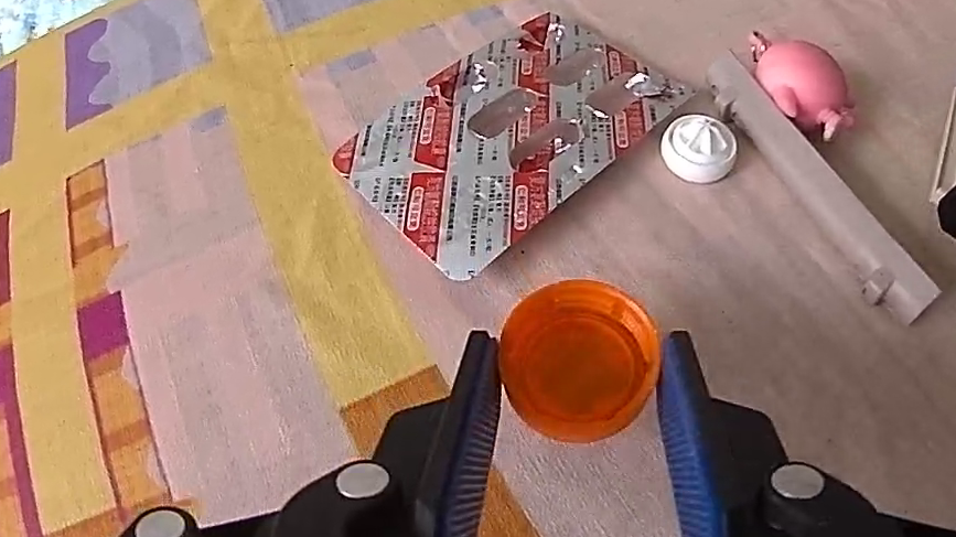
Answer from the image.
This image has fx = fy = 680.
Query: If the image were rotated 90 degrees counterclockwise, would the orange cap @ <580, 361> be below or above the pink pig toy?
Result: below
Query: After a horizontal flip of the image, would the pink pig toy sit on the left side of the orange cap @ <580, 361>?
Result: yes
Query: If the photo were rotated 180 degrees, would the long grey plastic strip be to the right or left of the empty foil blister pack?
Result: left
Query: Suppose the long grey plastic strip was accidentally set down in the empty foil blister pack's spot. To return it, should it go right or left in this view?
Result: right
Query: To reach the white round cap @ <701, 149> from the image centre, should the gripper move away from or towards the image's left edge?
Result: away from
